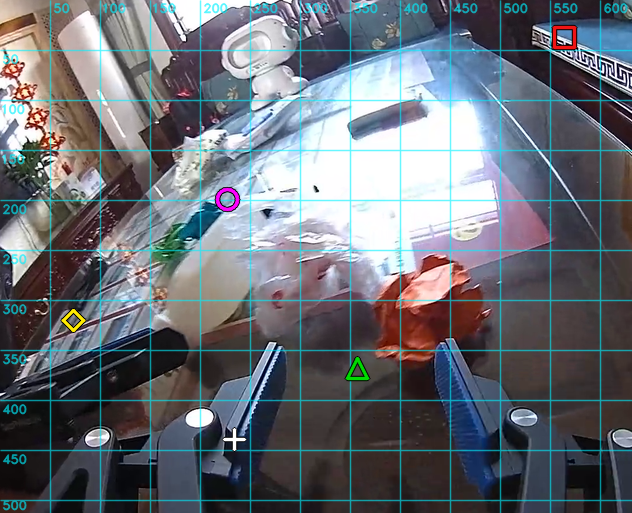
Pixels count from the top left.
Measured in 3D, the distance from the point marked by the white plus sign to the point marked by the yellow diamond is 56.7 cm.
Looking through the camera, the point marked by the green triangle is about 19.6 cm away.
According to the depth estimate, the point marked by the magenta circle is 53.2 cm from the camera.
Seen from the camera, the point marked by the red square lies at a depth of 82.5 cm.
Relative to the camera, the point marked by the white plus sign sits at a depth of 7.5 cm.
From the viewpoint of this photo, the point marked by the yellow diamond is 48.8 cm away.
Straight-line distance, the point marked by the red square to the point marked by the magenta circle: 118.8 cm.
